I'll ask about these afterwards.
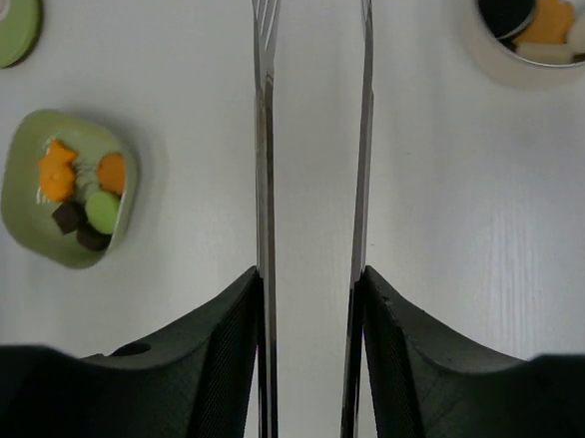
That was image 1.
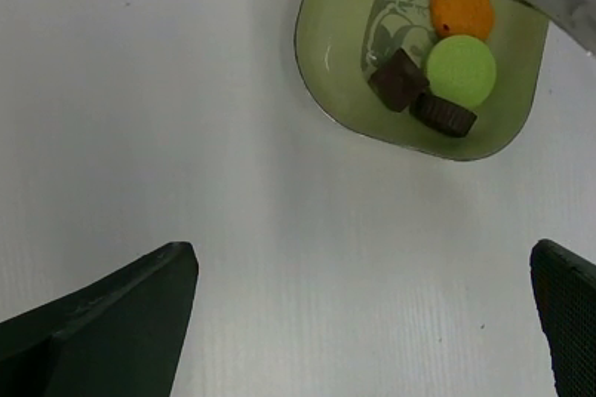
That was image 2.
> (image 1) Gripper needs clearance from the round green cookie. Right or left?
right
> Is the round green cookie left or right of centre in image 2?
right
